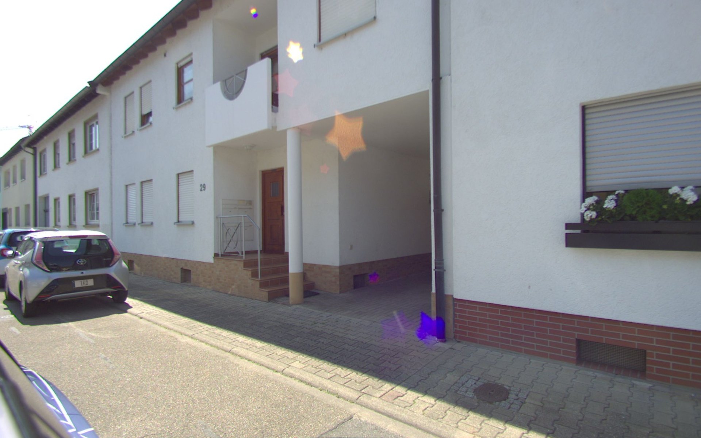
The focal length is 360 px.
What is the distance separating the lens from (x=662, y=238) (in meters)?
3.09

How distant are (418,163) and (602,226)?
658 cm

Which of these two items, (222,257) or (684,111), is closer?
(684,111)

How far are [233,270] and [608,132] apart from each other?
6644 millimetres

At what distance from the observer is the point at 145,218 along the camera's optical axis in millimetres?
10985

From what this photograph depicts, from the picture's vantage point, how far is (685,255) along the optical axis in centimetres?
306

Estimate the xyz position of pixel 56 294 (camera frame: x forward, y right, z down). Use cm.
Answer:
(634, -503, 130)

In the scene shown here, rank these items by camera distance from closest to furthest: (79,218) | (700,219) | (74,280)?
1. (700,219)
2. (74,280)
3. (79,218)

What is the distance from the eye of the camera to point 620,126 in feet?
11.3

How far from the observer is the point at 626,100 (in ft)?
11.4

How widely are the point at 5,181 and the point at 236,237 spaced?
3265 cm

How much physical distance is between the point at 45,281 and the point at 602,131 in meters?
8.30

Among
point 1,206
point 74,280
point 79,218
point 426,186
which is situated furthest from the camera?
point 1,206

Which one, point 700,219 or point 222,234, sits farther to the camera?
point 222,234

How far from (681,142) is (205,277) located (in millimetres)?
8308

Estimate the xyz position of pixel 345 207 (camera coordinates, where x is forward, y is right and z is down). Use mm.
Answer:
(7470, 4, -203)

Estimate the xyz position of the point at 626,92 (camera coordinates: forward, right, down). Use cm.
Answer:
(341, 263, -114)

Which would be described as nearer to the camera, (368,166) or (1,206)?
(368,166)

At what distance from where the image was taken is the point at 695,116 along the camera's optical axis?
3121 millimetres

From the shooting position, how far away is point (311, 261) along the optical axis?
25.4 ft

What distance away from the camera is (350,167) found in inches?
300

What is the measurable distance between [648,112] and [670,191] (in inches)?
28.4

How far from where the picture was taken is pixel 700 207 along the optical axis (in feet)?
9.87
